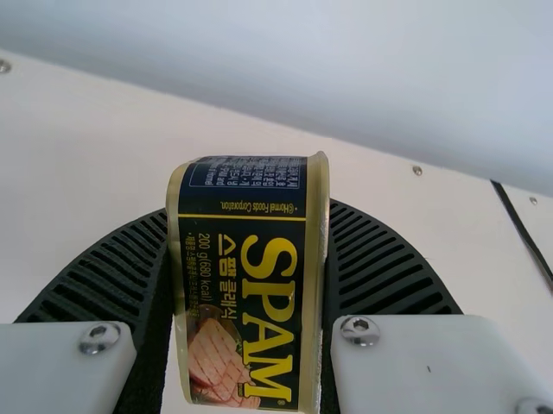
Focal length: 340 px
Determine the distance from pixel (335, 29) to the can at (251, 285). Give it in cm. Answer: 31.7 centimetres
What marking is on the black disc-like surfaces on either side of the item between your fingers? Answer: They are marked with rows of parallel ridges or slots.
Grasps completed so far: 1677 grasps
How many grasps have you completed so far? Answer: I have completed 1677 grasps so far.
camera to the can at (251, 285) distance pls
Give it in cm. Answer: 10.4 centimetres
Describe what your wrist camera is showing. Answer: A Spam can with a dark blue label and yellow lettering is between two gripper fingers with black ribbed pads, in front of a plain pale surface.
How much deeper does pixel (16, 154) sit in the image than pixel (181, 330)? Give it in cm. Answer: 12.7 centimetres
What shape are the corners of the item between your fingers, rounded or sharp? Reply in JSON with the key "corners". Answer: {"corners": "rounded"}
